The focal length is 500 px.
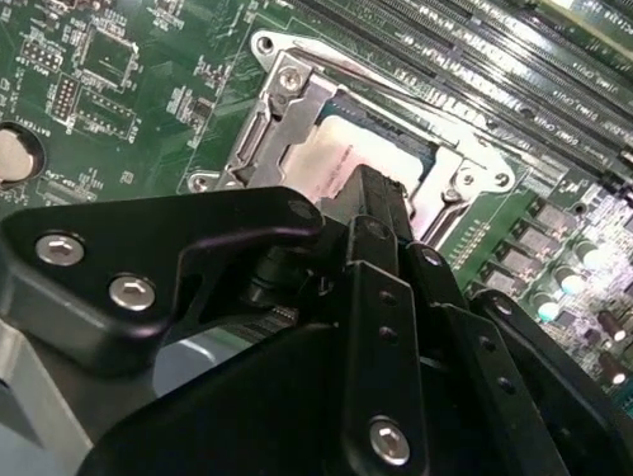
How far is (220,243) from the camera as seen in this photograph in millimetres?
91

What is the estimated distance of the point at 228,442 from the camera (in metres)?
0.06

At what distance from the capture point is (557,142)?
167 mm

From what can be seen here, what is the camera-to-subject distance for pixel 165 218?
0.09 meters

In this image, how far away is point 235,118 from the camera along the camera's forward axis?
0.18m

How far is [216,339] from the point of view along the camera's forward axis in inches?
8.53

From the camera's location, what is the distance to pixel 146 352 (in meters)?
0.07

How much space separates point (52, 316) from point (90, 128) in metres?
0.14

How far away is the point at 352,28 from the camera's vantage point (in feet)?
0.52

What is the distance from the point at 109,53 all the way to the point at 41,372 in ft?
0.44

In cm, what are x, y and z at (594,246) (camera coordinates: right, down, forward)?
(10.3, 0.3, 18.1)

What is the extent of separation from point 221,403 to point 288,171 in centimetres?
11.9

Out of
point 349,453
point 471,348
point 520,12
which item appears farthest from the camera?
point 520,12

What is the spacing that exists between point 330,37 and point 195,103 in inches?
2.05

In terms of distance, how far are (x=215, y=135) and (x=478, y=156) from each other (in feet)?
0.31

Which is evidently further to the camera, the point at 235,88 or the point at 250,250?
the point at 235,88

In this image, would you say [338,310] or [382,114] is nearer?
[338,310]

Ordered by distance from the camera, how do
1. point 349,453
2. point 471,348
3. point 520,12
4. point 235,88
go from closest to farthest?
point 349,453, point 471,348, point 520,12, point 235,88

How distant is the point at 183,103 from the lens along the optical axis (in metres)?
0.18

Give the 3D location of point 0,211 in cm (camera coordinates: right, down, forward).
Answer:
(-12.5, -1.1, 20.3)

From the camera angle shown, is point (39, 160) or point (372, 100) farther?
point (39, 160)

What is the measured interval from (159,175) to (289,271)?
0.330 feet

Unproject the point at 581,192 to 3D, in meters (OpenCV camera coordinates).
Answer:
(0.097, -0.017, 0.179)
